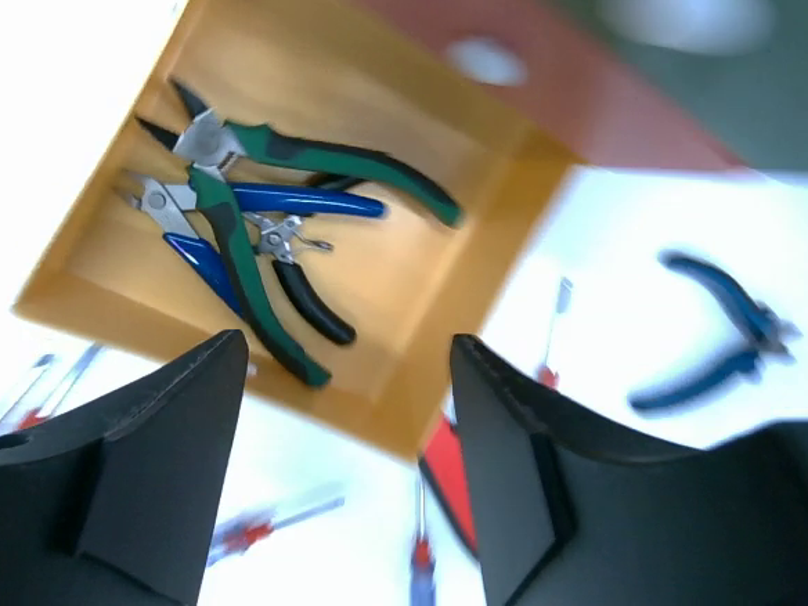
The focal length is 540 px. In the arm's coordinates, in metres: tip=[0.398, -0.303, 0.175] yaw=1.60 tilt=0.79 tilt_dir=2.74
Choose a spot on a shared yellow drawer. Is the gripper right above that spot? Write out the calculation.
Shared yellow drawer: pixel (271, 49)
Spot straight below the gripper: (257, 276)
Error right in the picture ≈ 0.015 m
Error up in the picture ≈ 0.110 m
Picture right, in the arm's axes = (cos(yaw), sin(yaw)) = (cos(1.60), sin(1.60)) = (-0.029, 1.000)
Picture up, in the arm's axes = (-sin(yaw), cos(yaw)) = (-1.000, -0.029)
Move = error right * picture right + error up * picture up = 0.015 * (-0.029, 1.000) + 0.110 * (-1.000, -0.029) = (-0.110, 0.012) m
Goal = tip + move = (0.398, -0.303) + (-0.110, 0.012) = (0.288, -0.291) m
Distance to move = sqrt((-0.110)^2 + 0.012^2) = 0.111 m
Lined up (within 0.02 m)? 0.111 >= 0.02, so no
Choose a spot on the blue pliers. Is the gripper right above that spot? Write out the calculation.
Blue pliers: pixel (764, 329)
Spot straight below the gripper: (257, 276)
Error right in the picture ≈ 0.389 m
Error up in the picture ≈ -0.065 m
Picture right, in the arm's axes = (cos(yaw), sin(yaw)) = (cos(1.60), sin(1.60)) = (-0.029, 1.000)
Picture up, in the arm's axes = (-sin(yaw), cos(yaw)) = (-1.000, -0.029)
Move = error right * picture right + error up * picture up = 0.389 * (-0.029, 1.000) + (-0.065) * (-1.000, -0.029) = (0.054, 0.391) m
Goal = tip + move = (0.398, -0.303) + (0.054, 0.391) = (0.452, 0.088) m
Distance to move = sqrt(0.054^2 + 0.391^2) = 0.395 m
Lined up (within 0.02 m)? 0.395 >= 0.02, so no
